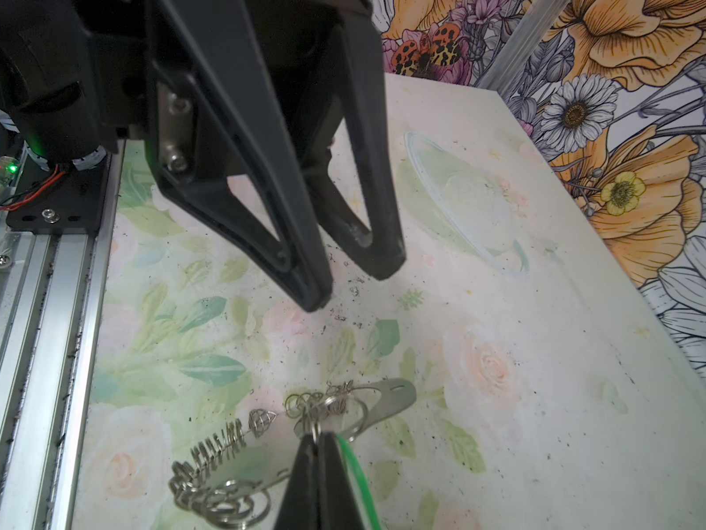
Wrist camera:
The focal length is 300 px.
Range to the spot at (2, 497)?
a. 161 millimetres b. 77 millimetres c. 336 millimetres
a

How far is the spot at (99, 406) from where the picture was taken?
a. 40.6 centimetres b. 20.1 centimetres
b

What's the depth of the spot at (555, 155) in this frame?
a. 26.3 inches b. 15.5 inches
a

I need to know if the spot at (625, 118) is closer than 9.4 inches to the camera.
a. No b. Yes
a

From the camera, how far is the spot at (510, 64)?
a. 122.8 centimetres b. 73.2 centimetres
b

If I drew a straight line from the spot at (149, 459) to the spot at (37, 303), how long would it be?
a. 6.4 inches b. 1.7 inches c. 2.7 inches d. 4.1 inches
a

